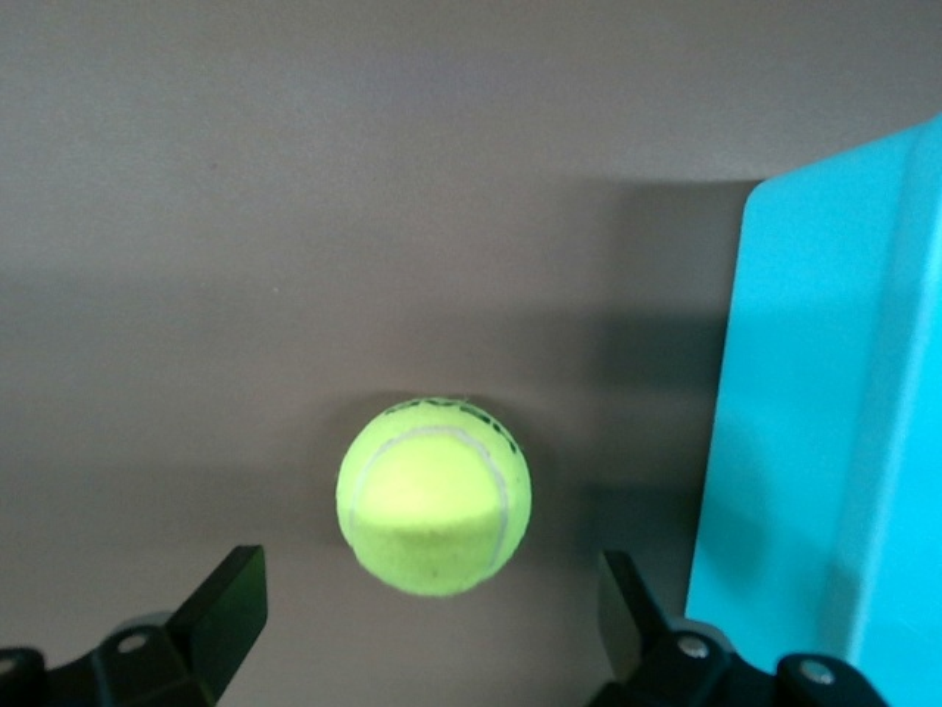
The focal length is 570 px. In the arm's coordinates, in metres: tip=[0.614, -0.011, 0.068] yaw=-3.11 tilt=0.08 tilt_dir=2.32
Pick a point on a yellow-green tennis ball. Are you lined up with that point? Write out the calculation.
Yellow-green tennis ball: pixel (433, 485)
Where the gripper would land: (437, 561)
Offset right in the image ≈ -0.001 m
Offset up in the image ≈ 0.022 m
Image right, in the arm's axes = (cos(yaw), sin(yaw)) = (cos(-3.11), sin(-3.11)) = (-1.000, -0.032)
Image up, in the arm's axes = (-sin(yaw), cos(yaw)) = (0.032, -1.000)
Move = offset right * image right + offset up * image up = -0.001 * (-1.000, -0.032) + 0.022 * (0.032, -1.000) = (0.002, -0.022) m
New position = tip + move = (0.614, -0.011) + (0.002, -0.022) = (0.616, -0.033) m
Length of the move = sqrt(0.002^2 + (-0.022)^2) = 0.022 m
Lined up (within 0.02 m)? 0.022 >= 0.02, so no
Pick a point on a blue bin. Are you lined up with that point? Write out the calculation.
Blue bin: pixel (819, 556)
Where the gripper would land: (437, 561)
Offset right in the image ≈ 0.103 m
Offset up in the image ≈ 0.006 m
Image right, in the arm's axes = (cos(yaw), sin(yaw)) = (cos(-3.11), sin(-3.11)) = (-1.000, -0.032)
Image up, in the arm's axes = (-sin(yaw), cos(yaw)) = (0.032, -1.000)
Move = offset right * image right + offset up * image up = 0.103 * (-1.000, -0.032) + 0.006 * (0.032, -1.000) = (-0.103, -0.009) m
New position = tip + move = (0.614, -0.011) + (-0.103, -0.009) = (0.511, -0.020) m
Length of the move = sqrt((-0.103)^2 + (-0.009)^2) = 0.103 m
Lined up (within 0.02 m)? 0.103 >= 0.02, so no
